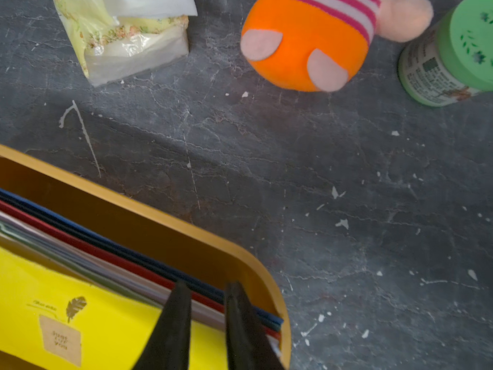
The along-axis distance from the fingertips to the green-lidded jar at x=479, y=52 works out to 12.6 cm.
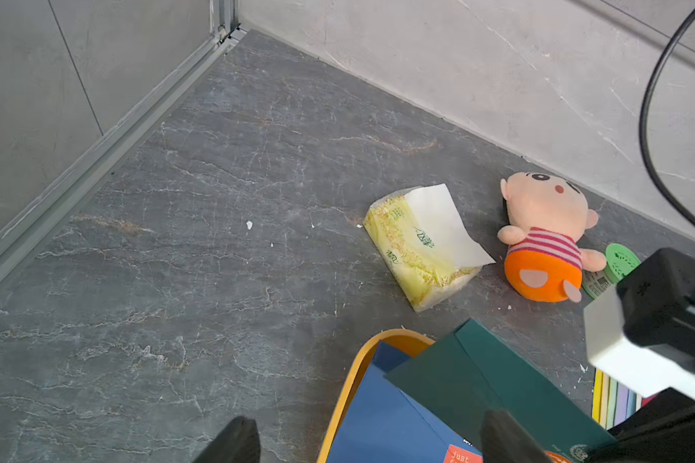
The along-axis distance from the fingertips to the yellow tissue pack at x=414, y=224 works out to 30.2 cm.
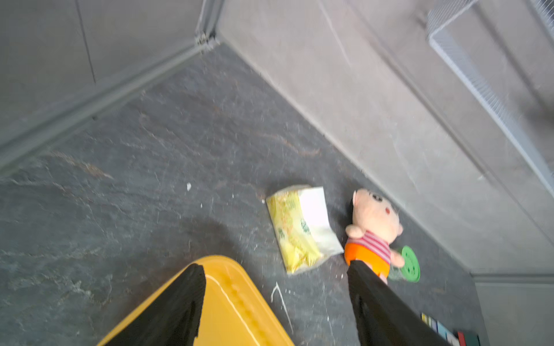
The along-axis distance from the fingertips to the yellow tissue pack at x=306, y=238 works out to 17.1 cm.
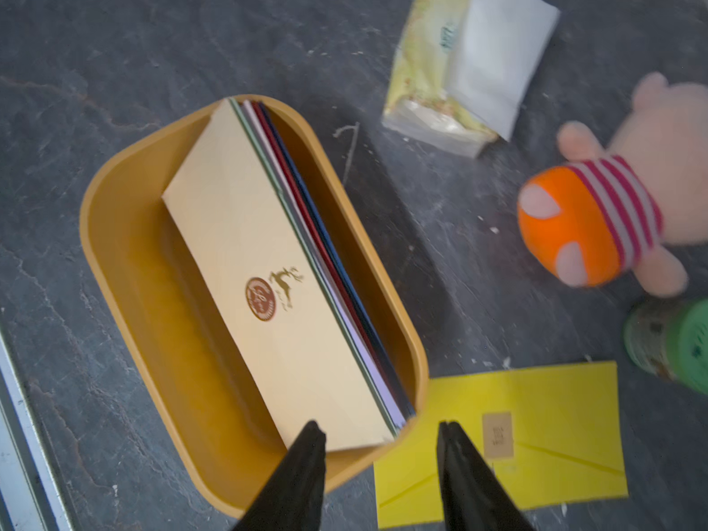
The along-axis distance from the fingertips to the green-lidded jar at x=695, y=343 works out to 11.8 cm.
